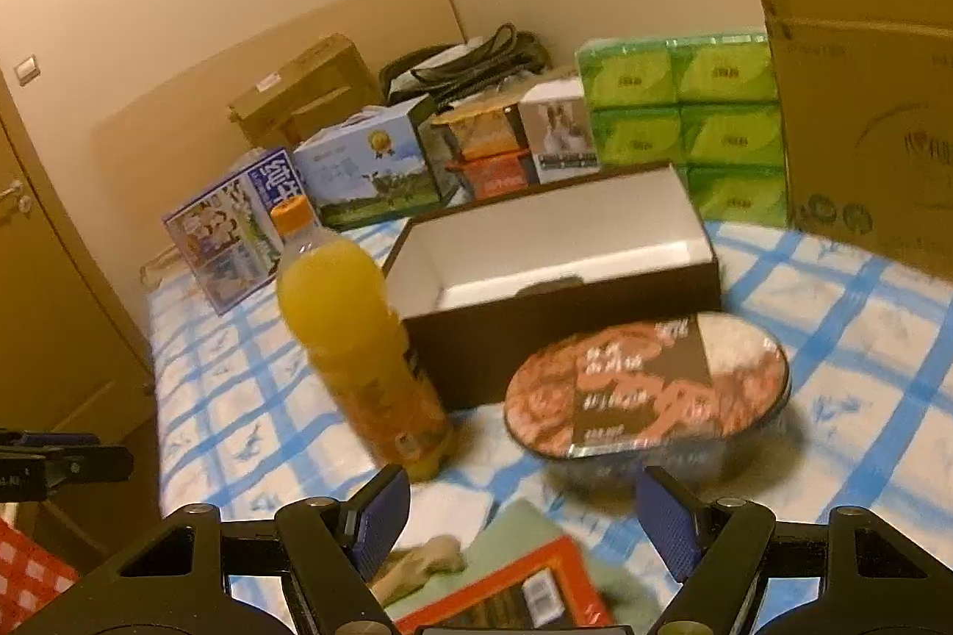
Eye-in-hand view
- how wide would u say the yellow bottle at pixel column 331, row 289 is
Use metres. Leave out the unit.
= 0.079
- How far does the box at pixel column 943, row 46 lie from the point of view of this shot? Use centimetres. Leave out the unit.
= 32.9
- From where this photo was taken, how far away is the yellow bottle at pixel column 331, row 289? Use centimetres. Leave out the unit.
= 39.3
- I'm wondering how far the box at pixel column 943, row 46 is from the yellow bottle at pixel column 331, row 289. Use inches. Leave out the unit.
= 22.5
